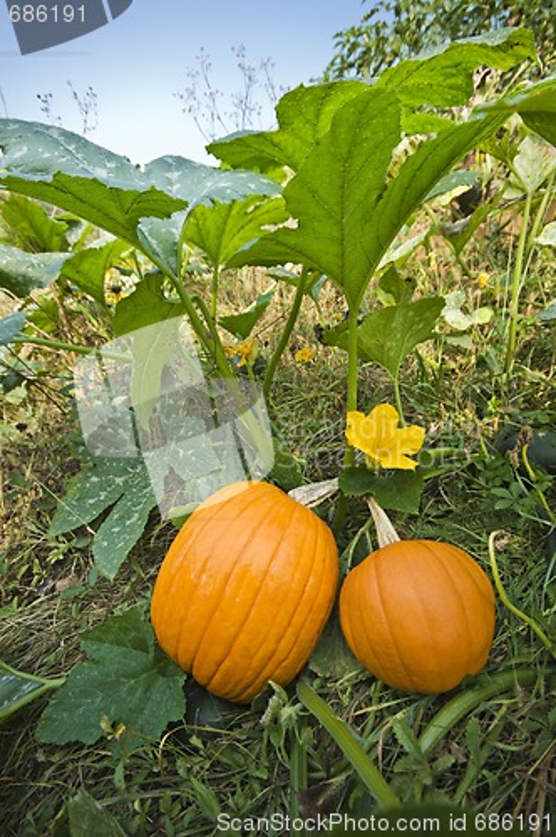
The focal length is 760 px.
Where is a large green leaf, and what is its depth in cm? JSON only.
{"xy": [360, 193], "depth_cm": 91.7}
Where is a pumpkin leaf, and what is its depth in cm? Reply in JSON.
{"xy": [456, 67], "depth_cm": 106.8}
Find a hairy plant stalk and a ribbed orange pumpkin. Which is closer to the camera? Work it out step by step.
Hairy plant stalk: pixel (285, 332), depth ~ 124.5 cm
Ribbed orange pumpkin: pixel (245, 590), depth ~ 96.7 cm
Compare the depths: 96.7 < 124.5
Closer to the camera: ribbed orange pumpkin
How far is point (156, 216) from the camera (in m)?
1.048
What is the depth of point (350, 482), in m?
1.033
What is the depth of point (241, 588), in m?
0.968
